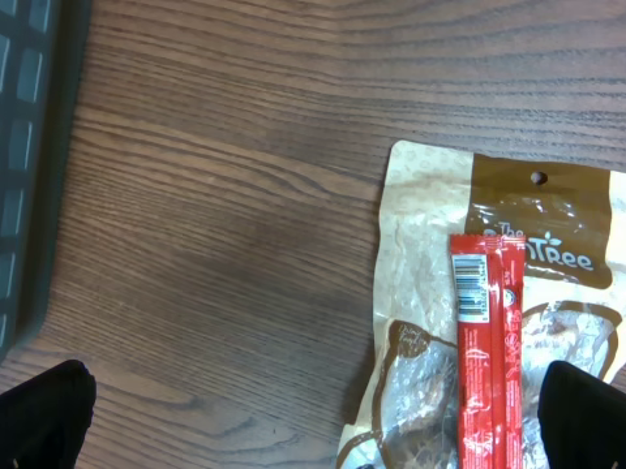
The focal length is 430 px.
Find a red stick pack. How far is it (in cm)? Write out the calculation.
Location: (488, 255)
Edges: (459, 351), (519, 351)
Size in the image = 519 - 459 = 60 px
True size ≈ 2.8 cm
Distance = focal length * true size / size in the image = 430 * 2.8 / 60 = 20.1 cm
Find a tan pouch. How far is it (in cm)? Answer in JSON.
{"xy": [604, 220], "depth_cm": 21.1}
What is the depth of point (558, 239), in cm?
21.0
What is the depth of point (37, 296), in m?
0.27
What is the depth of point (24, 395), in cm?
7.7
